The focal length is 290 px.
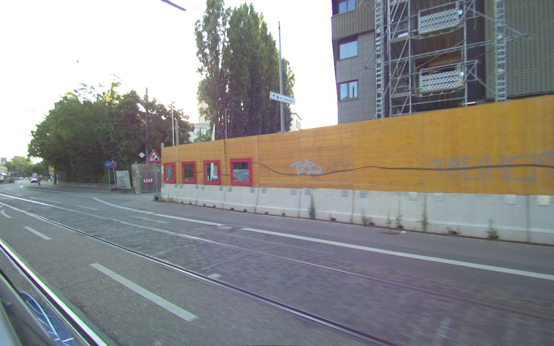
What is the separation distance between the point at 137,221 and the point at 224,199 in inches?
149

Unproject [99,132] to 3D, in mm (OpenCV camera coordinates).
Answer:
(-20144, -4494, 33460)

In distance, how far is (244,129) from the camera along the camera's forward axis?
140 ft

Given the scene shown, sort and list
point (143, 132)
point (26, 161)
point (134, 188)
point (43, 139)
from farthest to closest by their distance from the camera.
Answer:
1. point (26, 161)
2. point (43, 139)
3. point (143, 132)
4. point (134, 188)

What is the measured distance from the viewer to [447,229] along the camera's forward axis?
698 cm

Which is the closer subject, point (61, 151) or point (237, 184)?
point (237, 184)

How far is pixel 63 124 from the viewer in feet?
131

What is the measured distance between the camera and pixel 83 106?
36582 millimetres

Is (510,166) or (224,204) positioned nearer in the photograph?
(510,166)

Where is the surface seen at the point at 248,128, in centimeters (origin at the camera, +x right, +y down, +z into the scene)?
(-358, -613, 4166)

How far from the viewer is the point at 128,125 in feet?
91.9

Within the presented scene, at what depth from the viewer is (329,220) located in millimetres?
9092

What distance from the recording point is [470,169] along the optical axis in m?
6.76

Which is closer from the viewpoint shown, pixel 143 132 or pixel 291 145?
pixel 291 145

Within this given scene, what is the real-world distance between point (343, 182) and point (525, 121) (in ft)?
14.7

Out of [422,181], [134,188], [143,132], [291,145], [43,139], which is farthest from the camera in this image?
[43,139]

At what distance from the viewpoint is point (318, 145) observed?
9.53m

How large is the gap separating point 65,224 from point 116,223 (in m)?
1.63

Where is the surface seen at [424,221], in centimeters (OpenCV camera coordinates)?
(388, 123, 738)

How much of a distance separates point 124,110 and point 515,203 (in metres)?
29.9

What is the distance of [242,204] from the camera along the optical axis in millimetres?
11770

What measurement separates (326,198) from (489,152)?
4.42 metres

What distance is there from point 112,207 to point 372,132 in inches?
513
